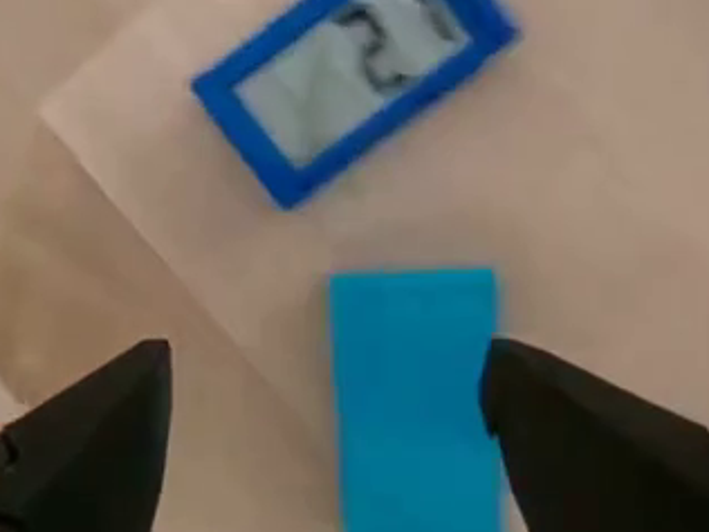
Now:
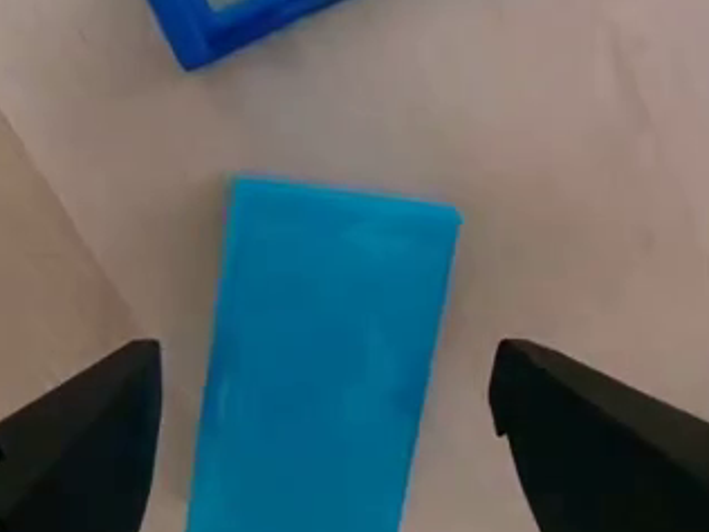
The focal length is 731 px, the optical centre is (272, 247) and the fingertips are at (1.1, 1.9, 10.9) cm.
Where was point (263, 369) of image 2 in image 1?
[377, 410]
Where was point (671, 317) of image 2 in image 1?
[694, 318]
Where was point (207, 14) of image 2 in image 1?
[293, 172]
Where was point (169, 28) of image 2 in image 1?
[270, 186]
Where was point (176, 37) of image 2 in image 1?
[275, 191]
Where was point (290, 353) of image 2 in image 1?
[395, 394]
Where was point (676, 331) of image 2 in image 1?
[701, 328]
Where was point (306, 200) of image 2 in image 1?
[386, 282]
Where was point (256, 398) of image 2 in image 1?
[376, 431]
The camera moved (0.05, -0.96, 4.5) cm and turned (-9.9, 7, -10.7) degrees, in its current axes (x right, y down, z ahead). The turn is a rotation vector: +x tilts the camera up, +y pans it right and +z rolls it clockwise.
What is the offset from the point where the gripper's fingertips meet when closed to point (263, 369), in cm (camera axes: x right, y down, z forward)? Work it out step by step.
Same point in image 1: (377, 410)
Lens distortion: small
Corrected for the turn = (377, 410) rotated by (9.9, -7, 10.7) degrees = (266, 289)
Shift in y = 289 - 369 = -80 px
Pixels from centre = 289 - 247 = 42 px
Depth = (focal length * move down - pixels from centre * move ahead) / shift = (731 * (-0.96) - 42 * 4.5) / (-80) = (-701.76 - 189) / (-80) = -890.76 / (-80) = 11.1 cm
Right of the camera = (x - centre x) * depth / focal length = (263 - 272) * 11.1 / 731 = -0.1 cm
Down from the camera = (y - centre y) * depth / focal length = (369 - 247) * 11.1 / 731 = 1.9 cm
From the fingertips = (right, down, depth) - fingertips = (-0.1, 1.9, 11.1) - (1.1, 1.9, 10.9) = (-1.2, 0.0, 0.2) cm
Between the fingers? yes
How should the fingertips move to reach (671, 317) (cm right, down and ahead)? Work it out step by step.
Same point in image 1: (694, 318)
Lens distortion: small
Corrected for the turn = (694, 318) rotated by (9.9, -7, 10.7) degrees = (572, 256)
Shift in x = 572 - 671 = -99 px
Pixels from centre = 572 - 272 = 300 px
Depth = (focal length * move right - pixels from centre * move ahead) / shift = (731 * 0.05 - 300 * 4.5) / (-99) = (36.55 - 1350) / (-99) = -1313.45 / (-99) = 13.3 cm
Right of the camera = (x - centre x) * depth / focal length = (671 - 272) * 13.3 / 731 = 7.3 cm
Down from the camera = (y - centre y) * depth / focal length = (317 - 247) * 13.3 / 731 = 1.3 cm
From the fingertips = (right, down, depth) - fingertips = (7.3, 1.3, 13.3) - (1.1, 1.9, 10.9) = (6.2, -0.6, 2.4) cm
Between the fingers? no
